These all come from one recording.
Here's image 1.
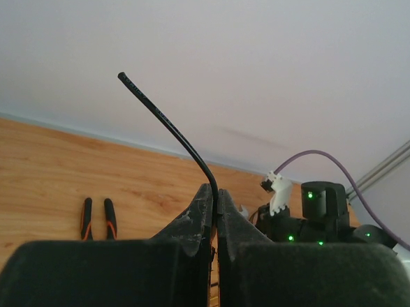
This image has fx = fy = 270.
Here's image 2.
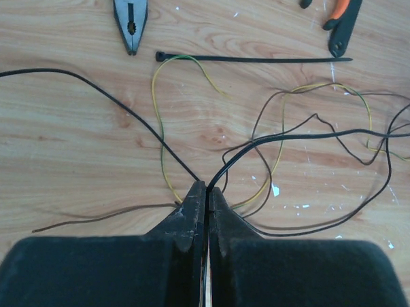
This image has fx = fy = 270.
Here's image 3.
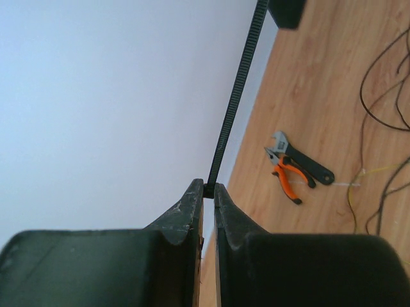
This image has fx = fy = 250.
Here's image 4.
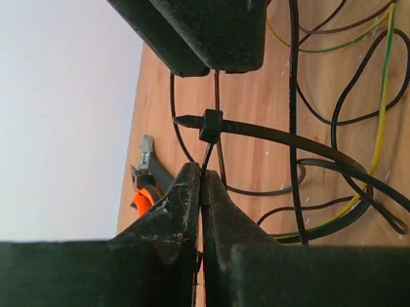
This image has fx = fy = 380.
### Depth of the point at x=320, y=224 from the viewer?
18.8 cm

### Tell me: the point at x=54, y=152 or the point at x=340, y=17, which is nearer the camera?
the point at x=340, y=17

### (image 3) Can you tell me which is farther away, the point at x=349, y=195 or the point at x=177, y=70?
the point at x=177, y=70

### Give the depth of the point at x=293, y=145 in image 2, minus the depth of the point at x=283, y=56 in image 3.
-35.1 cm

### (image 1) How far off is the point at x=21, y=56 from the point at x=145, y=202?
35.9 cm

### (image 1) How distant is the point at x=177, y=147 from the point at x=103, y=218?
27.9 cm

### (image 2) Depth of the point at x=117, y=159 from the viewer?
22.7 cm

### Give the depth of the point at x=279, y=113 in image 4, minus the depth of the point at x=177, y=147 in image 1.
-48.2 cm

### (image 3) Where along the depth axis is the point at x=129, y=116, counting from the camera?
58.0 cm

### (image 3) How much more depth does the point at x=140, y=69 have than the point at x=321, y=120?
12.0 cm

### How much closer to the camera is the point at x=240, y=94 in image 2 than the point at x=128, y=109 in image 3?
30.3 cm

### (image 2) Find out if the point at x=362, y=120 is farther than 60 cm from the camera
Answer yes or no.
no

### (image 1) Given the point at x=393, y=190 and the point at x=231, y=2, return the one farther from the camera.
the point at x=393, y=190

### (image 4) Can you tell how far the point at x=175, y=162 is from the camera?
41.7 cm

